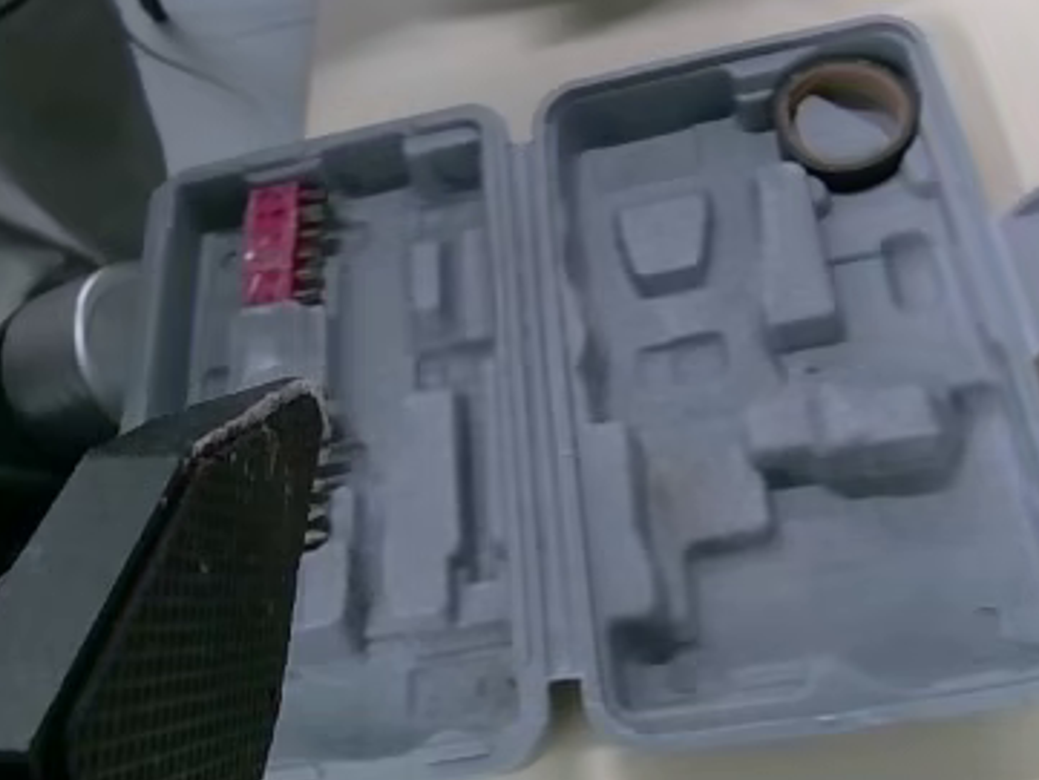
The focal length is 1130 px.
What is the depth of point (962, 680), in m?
0.251
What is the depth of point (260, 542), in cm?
8.5
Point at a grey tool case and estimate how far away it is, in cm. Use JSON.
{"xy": [703, 450], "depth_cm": 29.6}
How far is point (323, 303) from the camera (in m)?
0.346
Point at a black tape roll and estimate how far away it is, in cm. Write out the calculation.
Pixel: (844, 82)
Edges: (775, 126), (919, 126)
Span in the image = 919 - 775 = 144 px
Real span: about 4.1 cm
Distance from the camera = focal length * real span / span in the image = 1130 * 4.1 / 144 = 32.2 cm
